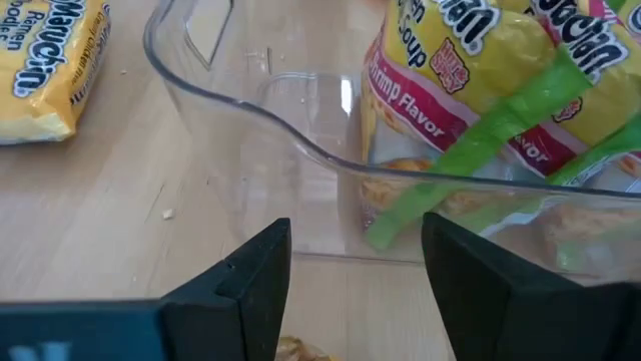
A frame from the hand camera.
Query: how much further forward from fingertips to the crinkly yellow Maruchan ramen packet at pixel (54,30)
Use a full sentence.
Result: In the pointing direction, the distance still to close between the jaws and the crinkly yellow Maruchan ramen packet at pixel (54,30) is 0.11 m.
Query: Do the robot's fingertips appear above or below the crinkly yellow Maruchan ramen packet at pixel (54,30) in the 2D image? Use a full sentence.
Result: The robot's fingertips appear below the crinkly yellow Maruchan ramen packet at pixel (54,30) in the 2D image.
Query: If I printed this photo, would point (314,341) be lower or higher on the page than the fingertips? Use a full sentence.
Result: Point (314,341) is lower in the photo.
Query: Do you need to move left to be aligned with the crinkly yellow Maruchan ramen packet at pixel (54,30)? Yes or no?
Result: yes
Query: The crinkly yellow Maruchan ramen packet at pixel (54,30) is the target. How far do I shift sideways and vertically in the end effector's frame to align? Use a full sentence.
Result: In the gripper's own frame, pointing the fingers straight at the crinkly yellow Maruchan ramen packet at pixel (54,30) calls for a shift of 0.17 m left and 0.07 m up.
